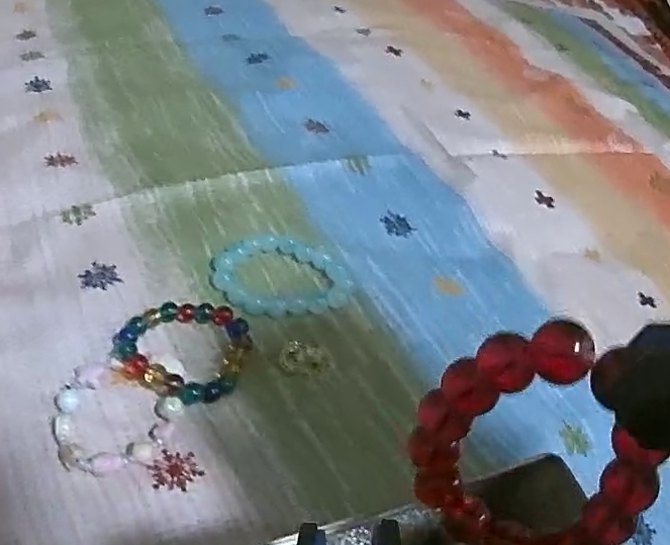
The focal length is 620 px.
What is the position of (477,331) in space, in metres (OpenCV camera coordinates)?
(0.080, 0.032, 0.341)

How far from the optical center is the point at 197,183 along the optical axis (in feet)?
1.254

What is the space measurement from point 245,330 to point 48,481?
0.402 feet

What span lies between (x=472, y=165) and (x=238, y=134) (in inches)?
7.03

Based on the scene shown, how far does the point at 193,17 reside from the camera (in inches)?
22.56

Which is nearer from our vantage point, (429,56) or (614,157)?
(614,157)

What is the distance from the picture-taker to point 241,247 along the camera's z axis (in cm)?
34.7

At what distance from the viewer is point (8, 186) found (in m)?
0.346

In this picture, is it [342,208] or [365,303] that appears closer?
[365,303]

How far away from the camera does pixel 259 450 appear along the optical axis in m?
0.258

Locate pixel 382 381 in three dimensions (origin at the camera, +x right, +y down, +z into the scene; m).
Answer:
(0.023, 0.054, 0.302)

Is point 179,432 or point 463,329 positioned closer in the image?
point 179,432

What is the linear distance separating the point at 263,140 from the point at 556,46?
1.812ft

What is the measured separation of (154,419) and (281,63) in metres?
0.371

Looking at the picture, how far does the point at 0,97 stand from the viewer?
1.362 ft

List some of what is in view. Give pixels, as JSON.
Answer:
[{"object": "multicolour bead bracelet", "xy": [182, 353]}, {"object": "pale pink-white bracelet", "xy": [111, 424]}, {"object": "light blue bracelet", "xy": [283, 277]}, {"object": "red bead bracelet", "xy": [475, 434]}]

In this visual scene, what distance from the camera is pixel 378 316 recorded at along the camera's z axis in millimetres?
333

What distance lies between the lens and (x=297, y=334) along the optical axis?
1.023ft
